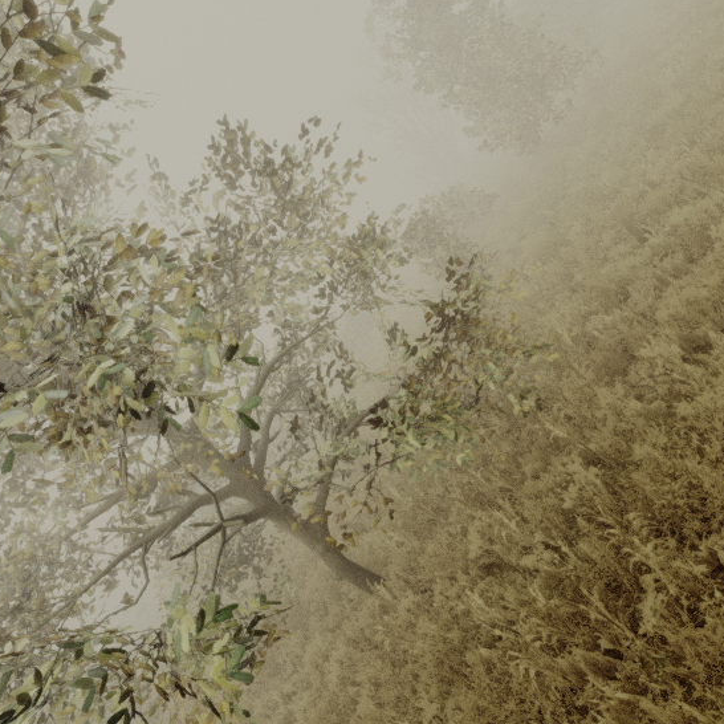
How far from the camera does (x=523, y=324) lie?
7.90 m

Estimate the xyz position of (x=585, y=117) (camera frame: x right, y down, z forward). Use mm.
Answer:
(6700, -7340, 13203)

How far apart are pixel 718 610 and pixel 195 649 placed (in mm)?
3561

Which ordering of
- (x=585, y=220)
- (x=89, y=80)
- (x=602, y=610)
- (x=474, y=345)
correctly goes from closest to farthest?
(x=89, y=80) < (x=602, y=610) < (x=474, y=345) < (x=585, y=220)

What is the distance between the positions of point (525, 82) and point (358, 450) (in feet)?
41.2

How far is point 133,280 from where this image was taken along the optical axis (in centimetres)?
304

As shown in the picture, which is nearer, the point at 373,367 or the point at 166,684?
the point at 166,684

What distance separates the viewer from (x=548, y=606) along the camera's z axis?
12.0 ft

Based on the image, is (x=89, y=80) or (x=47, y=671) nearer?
(x=89, y=80)

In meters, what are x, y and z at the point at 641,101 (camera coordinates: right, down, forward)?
(5.79, -5.41, 9.17)

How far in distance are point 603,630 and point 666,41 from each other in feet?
47.5

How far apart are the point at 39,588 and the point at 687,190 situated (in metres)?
10.3

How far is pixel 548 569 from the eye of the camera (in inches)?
169

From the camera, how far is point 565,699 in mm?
3476

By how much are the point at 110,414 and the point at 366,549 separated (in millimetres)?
4786

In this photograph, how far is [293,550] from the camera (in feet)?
36.0

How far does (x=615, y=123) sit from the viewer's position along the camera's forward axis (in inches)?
412

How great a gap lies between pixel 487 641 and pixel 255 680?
6076 mm

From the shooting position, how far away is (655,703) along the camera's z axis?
3021 millimetres

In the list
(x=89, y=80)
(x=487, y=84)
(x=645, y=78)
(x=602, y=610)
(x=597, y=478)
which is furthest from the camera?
(x=487, y=84)

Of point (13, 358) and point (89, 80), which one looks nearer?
point (89, 80)

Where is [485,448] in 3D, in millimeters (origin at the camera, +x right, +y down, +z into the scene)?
(1926, 1366, 6641)

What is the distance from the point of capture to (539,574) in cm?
436
